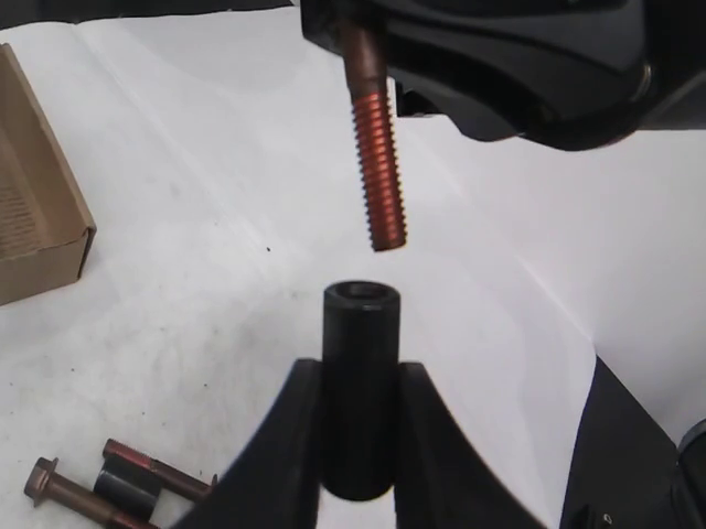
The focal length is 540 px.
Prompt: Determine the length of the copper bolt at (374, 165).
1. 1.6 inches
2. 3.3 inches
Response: 1

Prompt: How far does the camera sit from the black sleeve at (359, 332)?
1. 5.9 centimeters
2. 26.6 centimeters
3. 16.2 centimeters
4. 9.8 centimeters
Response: 4

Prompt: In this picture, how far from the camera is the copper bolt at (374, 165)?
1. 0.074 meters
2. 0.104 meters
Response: 2

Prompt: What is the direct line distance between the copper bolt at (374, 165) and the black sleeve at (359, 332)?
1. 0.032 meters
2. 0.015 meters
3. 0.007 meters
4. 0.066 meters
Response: 1

